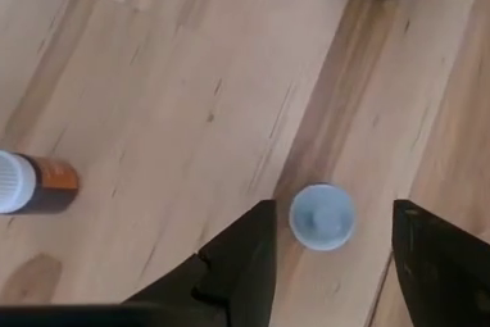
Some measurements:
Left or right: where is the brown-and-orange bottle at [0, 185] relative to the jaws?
Left

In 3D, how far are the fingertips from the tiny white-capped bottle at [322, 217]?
Roughly 0.8 cm

